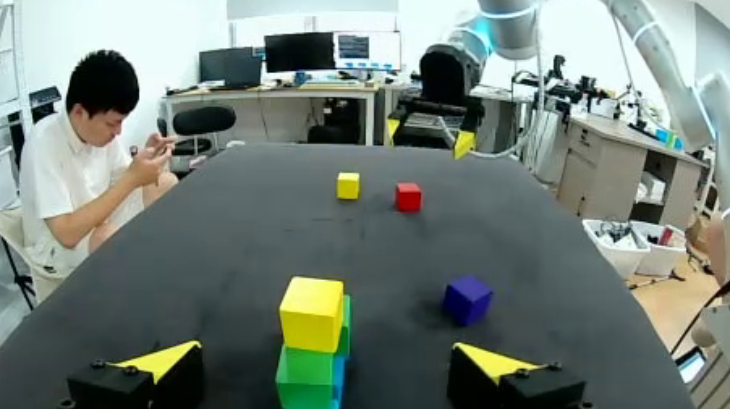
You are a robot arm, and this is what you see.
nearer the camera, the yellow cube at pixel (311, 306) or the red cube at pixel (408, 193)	yellow cube
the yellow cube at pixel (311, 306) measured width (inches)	1.3
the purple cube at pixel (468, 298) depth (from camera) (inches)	10.4
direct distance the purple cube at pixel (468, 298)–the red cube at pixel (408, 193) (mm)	226
